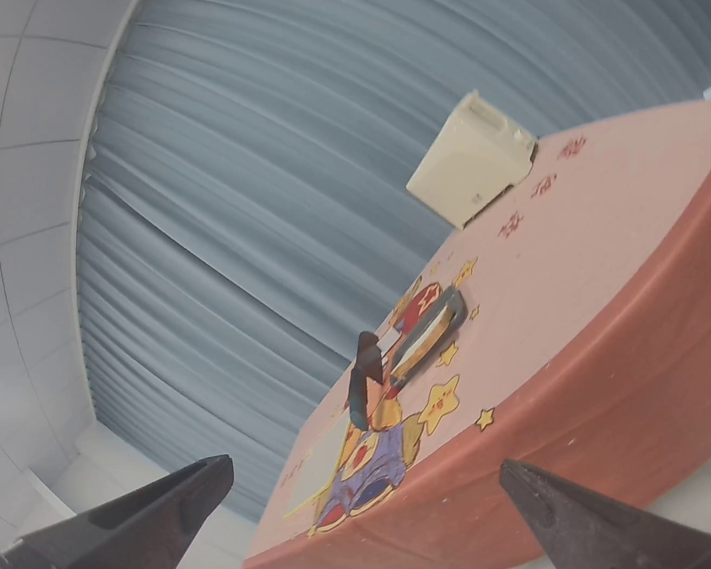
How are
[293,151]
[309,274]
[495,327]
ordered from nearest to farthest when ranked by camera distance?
[495,327] < [293,151] < [309,274]

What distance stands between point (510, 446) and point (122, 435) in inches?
164.95

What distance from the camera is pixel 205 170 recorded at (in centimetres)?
124.2

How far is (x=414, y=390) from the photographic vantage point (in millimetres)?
336

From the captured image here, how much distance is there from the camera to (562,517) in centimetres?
5.0

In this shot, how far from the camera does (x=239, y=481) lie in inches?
88.20

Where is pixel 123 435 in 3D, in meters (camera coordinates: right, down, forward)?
(-2.869, 1.722, 2.543)

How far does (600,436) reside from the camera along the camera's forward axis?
0.481 ft

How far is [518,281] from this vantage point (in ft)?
0.859

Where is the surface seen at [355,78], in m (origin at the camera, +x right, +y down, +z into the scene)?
(-0.007, -0.811, 0.993)

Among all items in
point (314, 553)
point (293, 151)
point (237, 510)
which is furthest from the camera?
point (237, 510)

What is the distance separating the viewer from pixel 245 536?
2482mm

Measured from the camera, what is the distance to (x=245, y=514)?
2.600 meters

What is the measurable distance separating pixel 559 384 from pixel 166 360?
228.2 centimetres

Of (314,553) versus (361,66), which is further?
(361,66)

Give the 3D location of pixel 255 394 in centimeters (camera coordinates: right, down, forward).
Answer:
(-65.9, 69.9, 169.6)

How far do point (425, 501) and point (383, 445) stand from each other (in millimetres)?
111

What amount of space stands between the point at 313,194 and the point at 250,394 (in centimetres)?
132.1

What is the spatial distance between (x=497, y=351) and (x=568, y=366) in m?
0.083

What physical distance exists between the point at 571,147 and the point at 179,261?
1.715 metres

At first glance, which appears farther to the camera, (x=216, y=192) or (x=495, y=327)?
(x=216, y=192)

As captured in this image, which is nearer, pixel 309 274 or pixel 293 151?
pixel 293 151

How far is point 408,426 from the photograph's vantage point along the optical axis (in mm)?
288
